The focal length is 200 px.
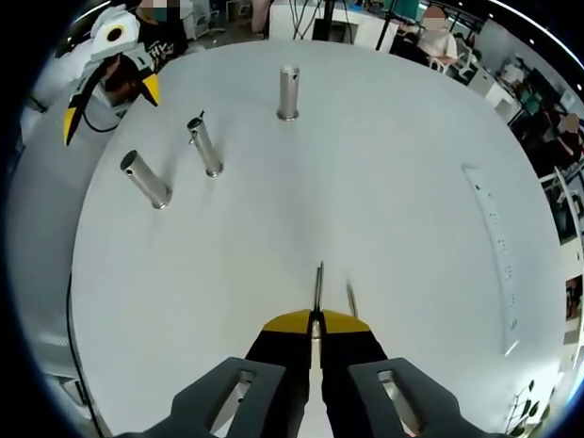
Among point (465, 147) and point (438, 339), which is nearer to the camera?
point (438, 339)

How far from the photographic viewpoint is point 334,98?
0.244 meters

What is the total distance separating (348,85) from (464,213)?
0.259 meters

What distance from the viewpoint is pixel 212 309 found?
13.7 cm

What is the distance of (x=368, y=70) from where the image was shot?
304 millimetres

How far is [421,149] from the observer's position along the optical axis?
0.707ft

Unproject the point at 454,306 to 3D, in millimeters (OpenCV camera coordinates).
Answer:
(161, 88, 137)

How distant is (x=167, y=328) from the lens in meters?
0.126

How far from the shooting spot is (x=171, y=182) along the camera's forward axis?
0.181m

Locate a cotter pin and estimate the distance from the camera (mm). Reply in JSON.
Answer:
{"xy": [318, 286], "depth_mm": 147}

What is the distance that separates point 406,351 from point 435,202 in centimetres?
15.9

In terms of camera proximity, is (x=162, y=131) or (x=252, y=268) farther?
(x=162, y=131)

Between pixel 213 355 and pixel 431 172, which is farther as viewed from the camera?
pixel 431 172

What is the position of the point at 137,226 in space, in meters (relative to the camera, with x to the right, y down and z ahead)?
(-0.158, 0.007, 0.161)

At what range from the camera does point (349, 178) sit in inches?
7.40

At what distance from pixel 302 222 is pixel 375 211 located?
6.9 cm

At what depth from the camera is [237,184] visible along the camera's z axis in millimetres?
181

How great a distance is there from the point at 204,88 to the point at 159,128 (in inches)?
4.10
